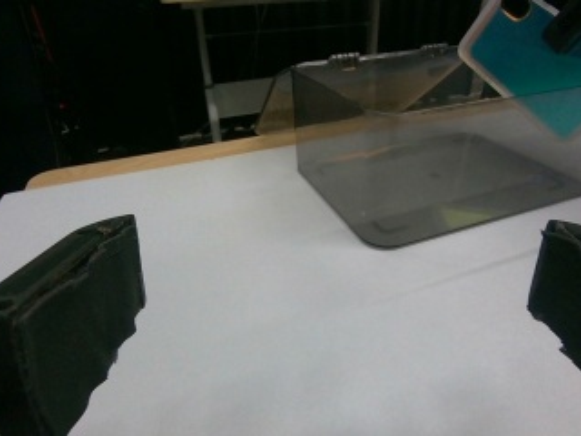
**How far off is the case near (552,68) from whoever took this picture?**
about 32.6 centimeters

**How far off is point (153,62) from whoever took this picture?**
about 154.0 centimeters

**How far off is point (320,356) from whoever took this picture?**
about 20.7 centimeters

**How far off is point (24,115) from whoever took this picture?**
about 124.1 centimeters

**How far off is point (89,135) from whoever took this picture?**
about 177.3 centimeters

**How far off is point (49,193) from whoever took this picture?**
about 38.1 centimeters

